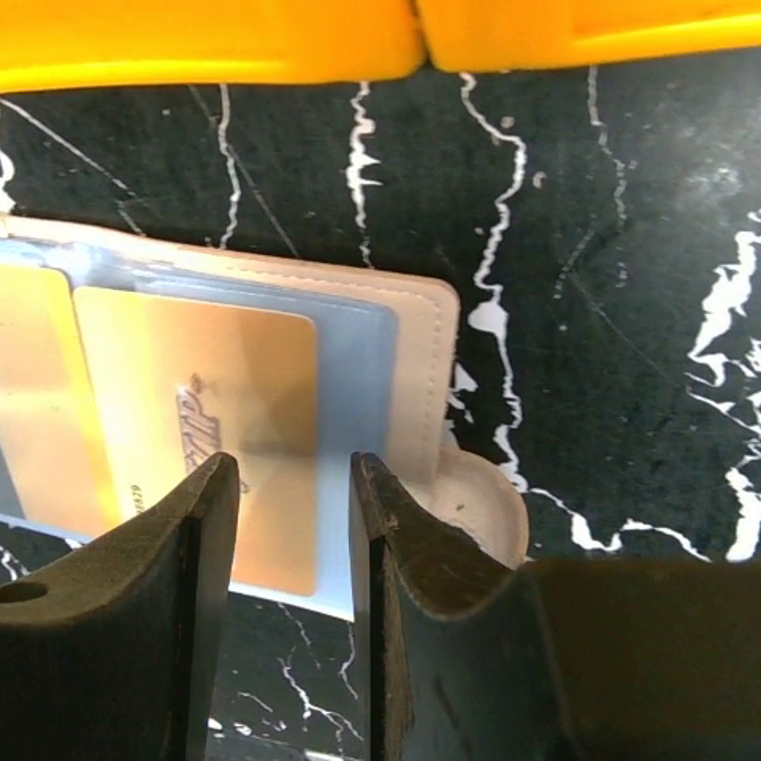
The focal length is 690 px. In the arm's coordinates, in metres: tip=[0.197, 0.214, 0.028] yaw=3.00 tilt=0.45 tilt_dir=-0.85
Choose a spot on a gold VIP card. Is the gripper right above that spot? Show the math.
Gold VIP card: at (203, 368)
Going straight down, the gripper lands at: (307, 437)
Gap right in the picture ≈ -0.025 m
Gap up in the picture ≈ 0.014 m
Picture right, in the arm's axes = (cos(yaw), sin(yaw)) = (cos(3.00), sin(3.00)) = (-0.990, 0.141)
Picture up, in the arm's axes = (-sin(yaw), cos(yaw)) = (-0.141, -0.990)
Move = gap right · picture right + gap up · picture up = -0.025 · (-0.990, 0.141) + 0.014 · (-0.141, -0.990) = (0.023, -0.017) m
Goal = tip + move = (0.197, 0.214) + (0.023, -0.017) = (0.220, 0.197) m
Length of the move = √(0.023² + (-0.017)²) = 0.029 m
Lined up (within 0.02 m)? 0.029 ≥ 0.02, so no
